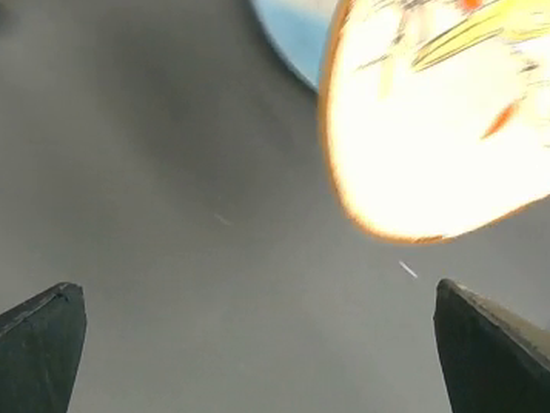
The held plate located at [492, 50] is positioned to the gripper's right.
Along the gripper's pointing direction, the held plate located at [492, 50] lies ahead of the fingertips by 12 cm.
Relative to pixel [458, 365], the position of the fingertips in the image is higher.
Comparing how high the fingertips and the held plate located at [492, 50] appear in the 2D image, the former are lower.
